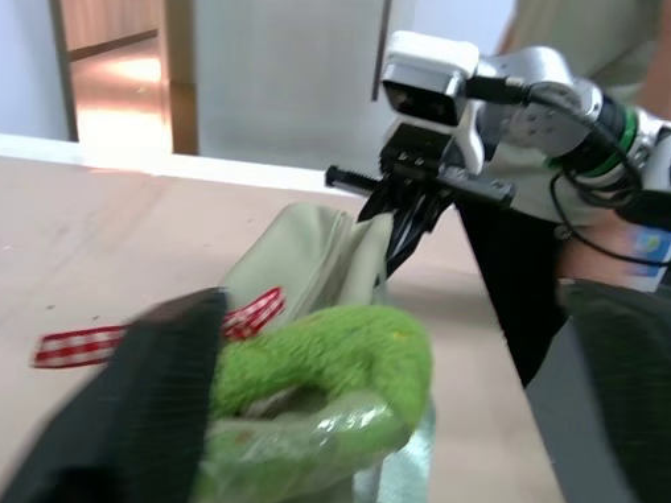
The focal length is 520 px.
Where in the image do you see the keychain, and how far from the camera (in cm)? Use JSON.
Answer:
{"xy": [313, 367], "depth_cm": 12.7}

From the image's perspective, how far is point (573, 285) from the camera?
9.6cm

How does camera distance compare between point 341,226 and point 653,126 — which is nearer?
point 341,226

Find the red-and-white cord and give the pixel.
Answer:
[87, 346]

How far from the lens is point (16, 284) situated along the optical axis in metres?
0.42

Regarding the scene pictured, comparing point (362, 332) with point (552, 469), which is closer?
point (362, 332)

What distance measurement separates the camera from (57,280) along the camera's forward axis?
1.436 feet

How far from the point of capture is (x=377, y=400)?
0.377 feet

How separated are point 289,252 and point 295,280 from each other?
1.7 cm

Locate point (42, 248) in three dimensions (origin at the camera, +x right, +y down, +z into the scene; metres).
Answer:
(-0.267, -0.002, 0.480)

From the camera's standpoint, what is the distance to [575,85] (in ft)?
1.18

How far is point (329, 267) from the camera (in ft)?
0.77

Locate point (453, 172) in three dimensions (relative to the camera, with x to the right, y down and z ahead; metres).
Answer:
(0.071, -0.047, 0.312)

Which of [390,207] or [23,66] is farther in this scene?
[23,66]

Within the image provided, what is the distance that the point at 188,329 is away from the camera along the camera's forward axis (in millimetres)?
81

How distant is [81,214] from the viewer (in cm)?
55.1

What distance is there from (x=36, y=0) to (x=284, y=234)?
3.533 feet

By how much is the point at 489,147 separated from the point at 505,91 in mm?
91

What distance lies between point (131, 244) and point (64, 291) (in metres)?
0.09
